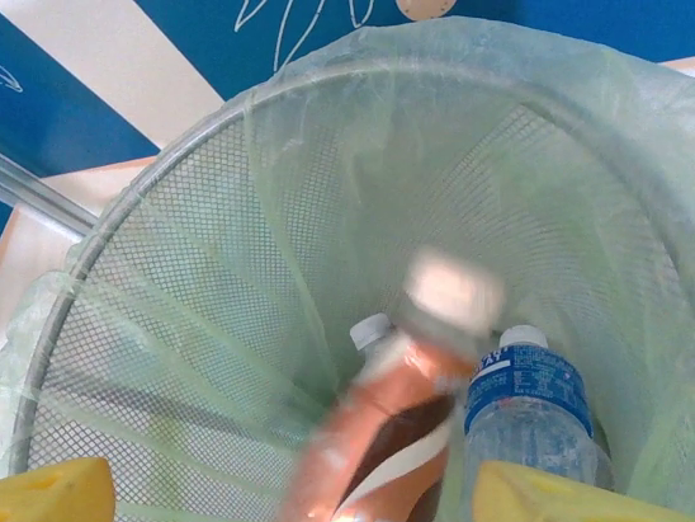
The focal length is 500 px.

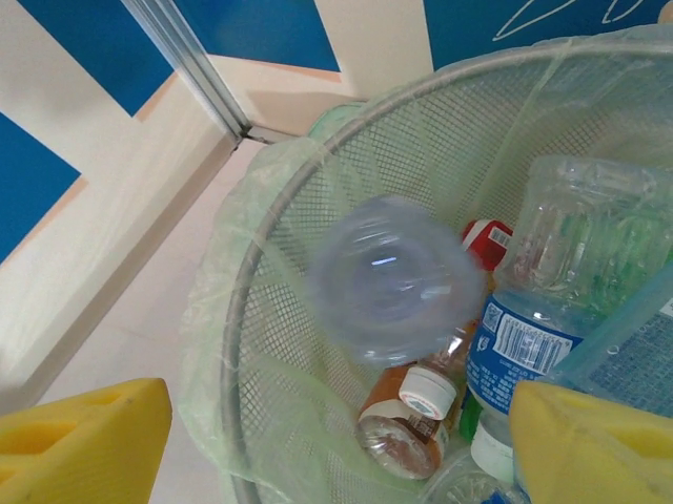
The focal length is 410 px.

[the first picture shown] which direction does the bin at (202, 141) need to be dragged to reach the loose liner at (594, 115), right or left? Right
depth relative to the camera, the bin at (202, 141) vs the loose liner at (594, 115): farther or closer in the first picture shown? Farther
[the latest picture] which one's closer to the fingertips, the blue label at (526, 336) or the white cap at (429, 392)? The blue label
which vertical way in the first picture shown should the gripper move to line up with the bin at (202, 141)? Up
